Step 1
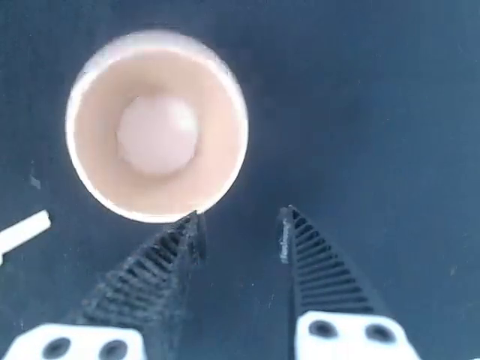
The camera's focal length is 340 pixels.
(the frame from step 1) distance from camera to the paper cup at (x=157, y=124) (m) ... 0.248
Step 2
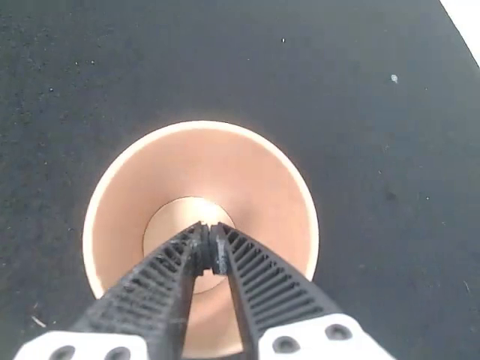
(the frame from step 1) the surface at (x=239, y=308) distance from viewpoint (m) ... 0.282
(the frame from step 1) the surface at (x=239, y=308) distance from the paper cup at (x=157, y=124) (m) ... 0.163
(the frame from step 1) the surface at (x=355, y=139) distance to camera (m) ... 0.296
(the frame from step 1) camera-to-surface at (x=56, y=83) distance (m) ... 0.238
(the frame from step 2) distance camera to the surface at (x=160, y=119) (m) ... 0.236
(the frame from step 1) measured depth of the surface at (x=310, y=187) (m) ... 0.289
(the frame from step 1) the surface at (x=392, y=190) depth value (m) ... 0.308
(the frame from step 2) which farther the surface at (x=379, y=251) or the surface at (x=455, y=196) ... surface at (x=455, y=196)
